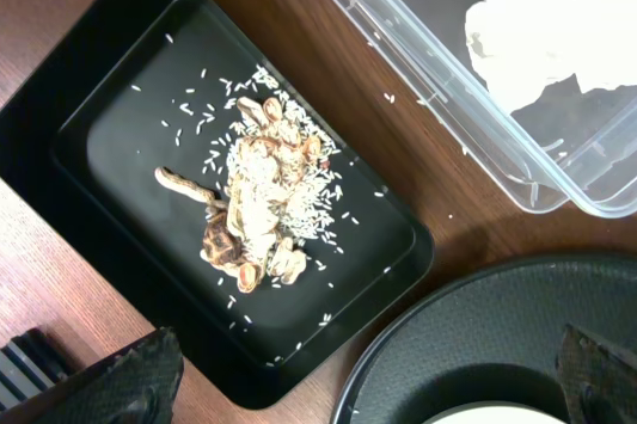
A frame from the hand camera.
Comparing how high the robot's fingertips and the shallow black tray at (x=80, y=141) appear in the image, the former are lower.
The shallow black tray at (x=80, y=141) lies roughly 30.7 cm from the fingertips.
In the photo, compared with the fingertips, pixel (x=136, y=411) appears lower.
